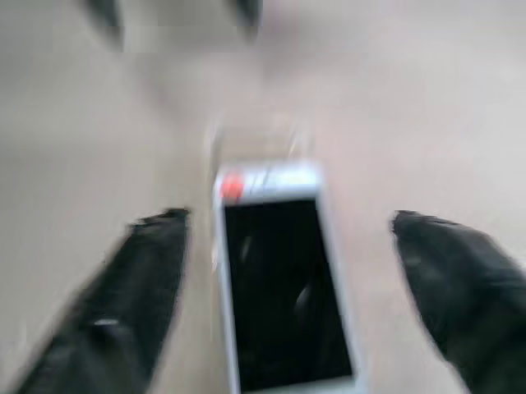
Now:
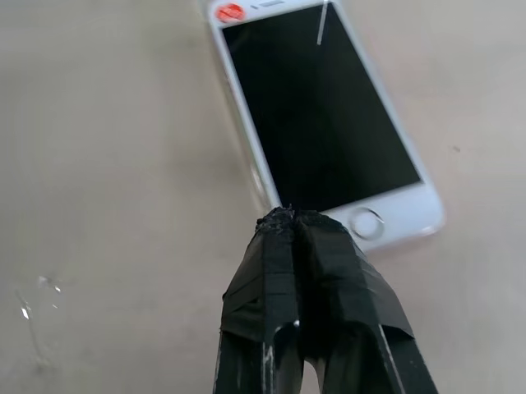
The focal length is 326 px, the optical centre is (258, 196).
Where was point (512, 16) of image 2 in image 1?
[472, 206]
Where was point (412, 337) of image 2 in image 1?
on the gripper
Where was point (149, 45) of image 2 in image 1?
[174, 151]
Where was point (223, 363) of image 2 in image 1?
on the gripper
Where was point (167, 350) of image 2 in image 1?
out of view
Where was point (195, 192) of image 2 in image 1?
hidden
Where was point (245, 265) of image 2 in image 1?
on the gripper
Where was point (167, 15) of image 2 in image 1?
[196, 129]
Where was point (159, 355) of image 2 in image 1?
out of view
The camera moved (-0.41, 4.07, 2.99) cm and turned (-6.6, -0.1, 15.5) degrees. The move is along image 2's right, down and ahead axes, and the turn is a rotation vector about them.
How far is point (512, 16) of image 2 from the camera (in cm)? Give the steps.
Same point in image 1: (472, 206)
Lens distortion: small
With the camera's turn undone = (472, 206) rotated by (6.6, 0.1, -15.5) degrees = (465, 110)
Parallax in y = 110 - 16 = 94 px
Pixels from centre = 110 - 196 = -86 px
Depth = (focal length * move down - pixels from centre * move ahead) / parallax = (326 * 4.07 - (-86) * 2.99) / 94 = (1326.82 - (-257.14)) / 94 = 1583.96 / 94 = 16.9 cm
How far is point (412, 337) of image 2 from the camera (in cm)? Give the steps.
Same point in image 1: it moves with the camera, so can't triangulate
Depth ~ 5.9 cm
